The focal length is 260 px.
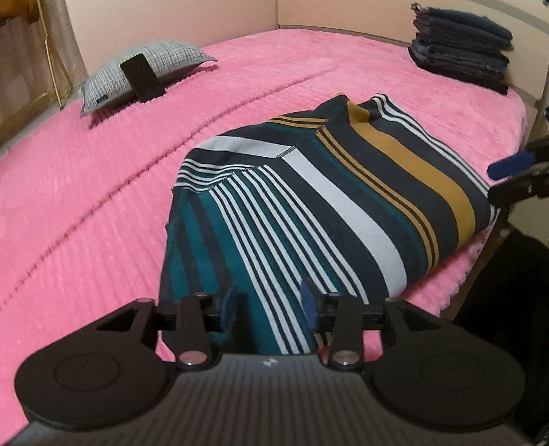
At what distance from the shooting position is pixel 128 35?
0.910 m

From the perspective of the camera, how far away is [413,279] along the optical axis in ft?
0.590

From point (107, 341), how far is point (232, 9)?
1.657 metres

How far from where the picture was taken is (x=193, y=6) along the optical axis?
3.236ft

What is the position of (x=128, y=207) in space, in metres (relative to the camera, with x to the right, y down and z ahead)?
(-0.188, -0.021, 0.299)

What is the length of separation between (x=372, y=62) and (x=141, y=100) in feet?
2.285

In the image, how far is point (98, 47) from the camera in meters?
0.856

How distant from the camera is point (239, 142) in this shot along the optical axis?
0.952ft

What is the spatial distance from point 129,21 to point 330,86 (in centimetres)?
114.5

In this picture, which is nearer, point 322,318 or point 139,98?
point 322,318

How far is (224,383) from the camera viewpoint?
55 millimetres

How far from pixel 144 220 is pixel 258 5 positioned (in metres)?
1.593

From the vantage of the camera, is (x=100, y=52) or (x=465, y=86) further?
(x=100, y=52)

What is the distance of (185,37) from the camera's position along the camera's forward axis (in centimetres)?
110.3

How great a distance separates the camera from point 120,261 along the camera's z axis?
241mm

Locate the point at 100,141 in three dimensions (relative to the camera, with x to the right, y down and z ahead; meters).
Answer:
(-0.389, -0.184, 0.470)

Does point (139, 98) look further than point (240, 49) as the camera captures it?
No
